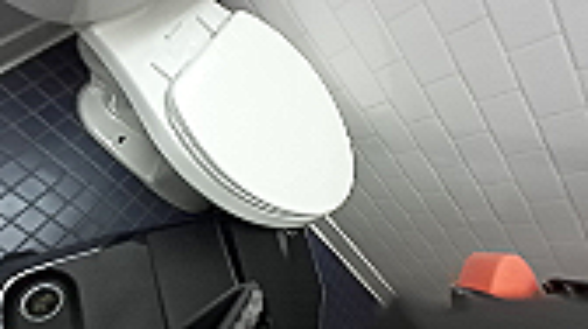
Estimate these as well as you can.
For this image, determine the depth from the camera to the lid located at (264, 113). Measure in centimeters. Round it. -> 62 cm.
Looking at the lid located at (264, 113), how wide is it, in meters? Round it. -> 0.41 m.
